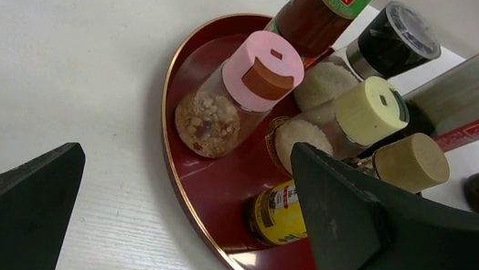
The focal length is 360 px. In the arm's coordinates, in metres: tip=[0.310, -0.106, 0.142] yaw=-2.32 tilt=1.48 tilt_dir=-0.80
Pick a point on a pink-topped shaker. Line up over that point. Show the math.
Pink-topped shaker: at (217, 115)
Going straight down, the gripper lands at: (104, 227)
Gap right in the picture ≈ 0.059 m
Gap up in the picture ≈ 0.074 m
Picture right, in the arm's axes = (cos(yaw), sin(yaw)) = (cos(-2.32), sin(-2.32)) = (-0.681, -0.732)
Picture up, in the arm's axes = (-sin(yaw), cos(yaw)) = (0.732, -0.681)
Move = gap right × picture right + gap up × picture up = 0.059 × (-0.681, -0.732) + 0.074 × (0.732, -0.681) = (0.014, -0.094) m
Target = tip + move = (0.310, -0.106) + (0.014, -0.094) = (0.324, -0.200) m
Length of the move = √(0.014² + (-0.094)²) = 0.095 m
Already lined up (within 0.02 m)? 0.095 ≥ 0.02, so no
